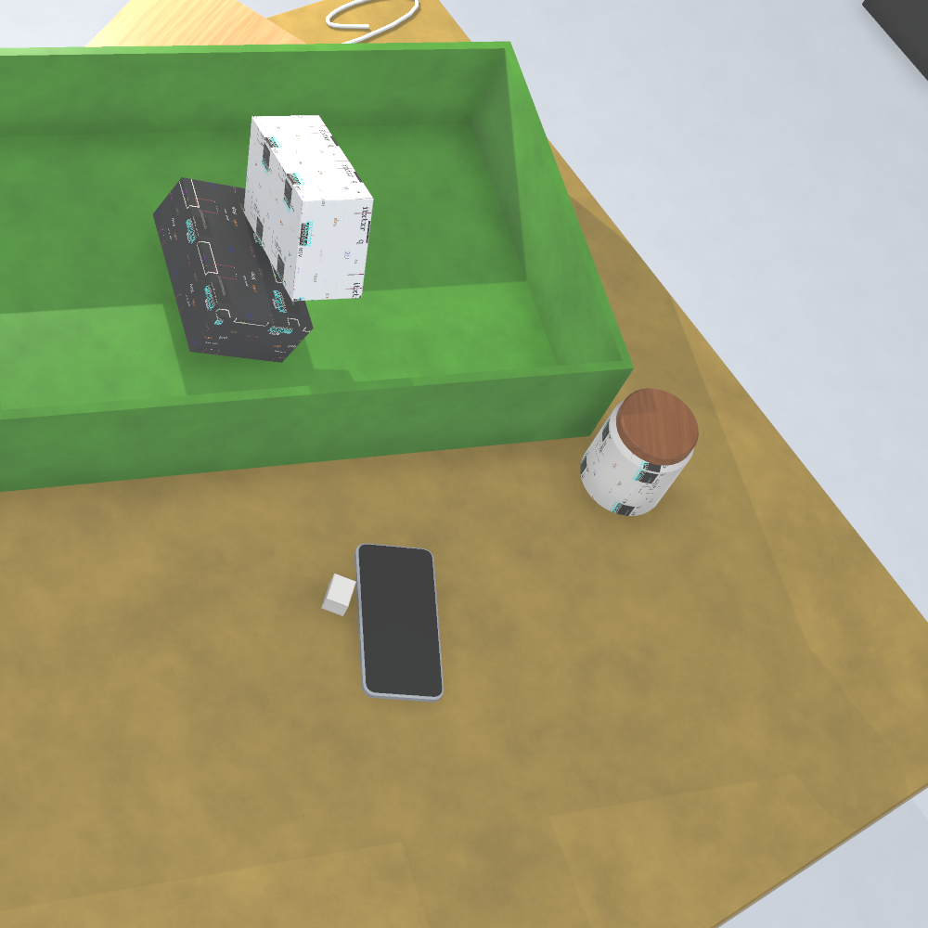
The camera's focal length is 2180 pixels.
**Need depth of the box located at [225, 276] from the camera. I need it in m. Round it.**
2.0 m

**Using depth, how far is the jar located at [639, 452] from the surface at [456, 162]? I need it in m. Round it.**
0.4 m

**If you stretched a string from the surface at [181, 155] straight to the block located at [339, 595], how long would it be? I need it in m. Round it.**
0.5 m

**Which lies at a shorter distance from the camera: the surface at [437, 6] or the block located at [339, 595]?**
the block located at [339, 595]

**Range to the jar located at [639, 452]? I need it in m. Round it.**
2.0 m

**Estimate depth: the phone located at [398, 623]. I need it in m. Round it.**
1.9 m

